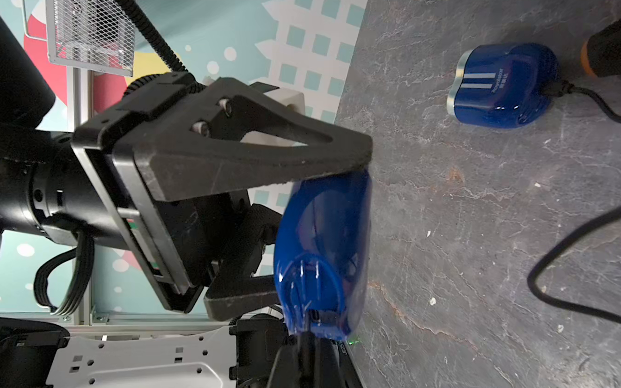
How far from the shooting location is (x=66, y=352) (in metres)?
0.330

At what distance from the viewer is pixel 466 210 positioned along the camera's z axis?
0.273m

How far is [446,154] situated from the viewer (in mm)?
302

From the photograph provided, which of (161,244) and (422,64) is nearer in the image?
(161,244)

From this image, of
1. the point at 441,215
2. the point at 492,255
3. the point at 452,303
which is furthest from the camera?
the point at 441,215

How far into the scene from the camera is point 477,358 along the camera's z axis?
246 mm

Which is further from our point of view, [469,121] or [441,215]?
[441,215]

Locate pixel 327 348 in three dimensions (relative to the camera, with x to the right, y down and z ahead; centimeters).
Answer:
(0.5, 4.1, 8.7)

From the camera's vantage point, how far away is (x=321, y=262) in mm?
100

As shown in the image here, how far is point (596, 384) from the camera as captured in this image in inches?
6.99

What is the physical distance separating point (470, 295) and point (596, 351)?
0.085 m

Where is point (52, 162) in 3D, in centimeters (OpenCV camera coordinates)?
(-12.6, -1.4, 14.8)

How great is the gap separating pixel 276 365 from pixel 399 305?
0.286 m

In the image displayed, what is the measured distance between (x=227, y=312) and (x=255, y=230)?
0.155 feet

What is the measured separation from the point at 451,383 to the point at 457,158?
18.2 cm

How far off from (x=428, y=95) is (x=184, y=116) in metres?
0.287

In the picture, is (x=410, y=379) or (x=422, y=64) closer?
(x=410, y=379)

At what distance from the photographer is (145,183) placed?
11.2 cm

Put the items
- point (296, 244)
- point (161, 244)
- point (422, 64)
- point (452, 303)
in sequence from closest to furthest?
point (296, 244) → point (161, 244) → point (452, 303) → point (422, 64)

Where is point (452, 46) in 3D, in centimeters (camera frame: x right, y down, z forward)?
(14.0, -13.5, 31.1)

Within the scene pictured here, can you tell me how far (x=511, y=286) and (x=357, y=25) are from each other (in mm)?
503

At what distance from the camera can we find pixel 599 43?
17.0 centimetres

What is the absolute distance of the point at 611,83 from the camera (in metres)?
0.188
